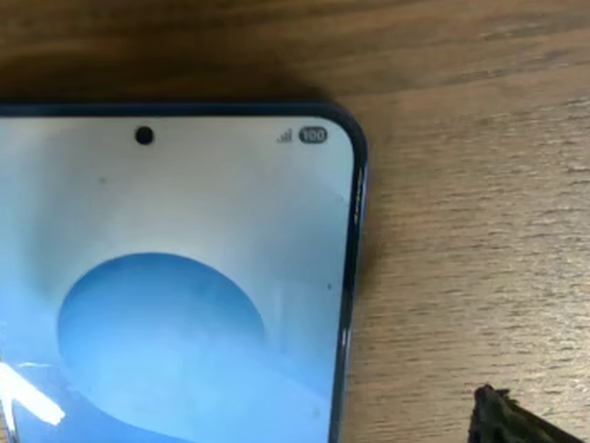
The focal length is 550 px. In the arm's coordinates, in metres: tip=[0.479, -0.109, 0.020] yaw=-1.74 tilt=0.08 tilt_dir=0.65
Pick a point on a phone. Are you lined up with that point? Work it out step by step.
Phone: pixel (159, 218)
Spot straight below the gripper: (222, 362)
Offset right in the picture ≈ -0.011 m
Offset up in the picture ≈ 0.032 m
Picture right, in the arm's axes = (cos(yaw), sin(yaw)) = (cos(-1.74), sin(-1.74)) = (-0.168, -0.986)
Picture up, in the arm's axes = (-sin(yaw), cos(yaw)) = (0.986, -0.168)
Move = offset right × picture right + offset up × picture up = -0.011 × (-0.168, -0.986) + 0.032 × (0.986, -0.168) = (0.033, 0.005) m
Target = tip + move = (0.479, -0.109) + (0.033, 0.005) = (0.512, -0.104) m
Length of the move = √(0.033² + 0.005²) = 0.033 m
Lined up (within 0.02 m)? 0.033 ≥ 0.02, so no
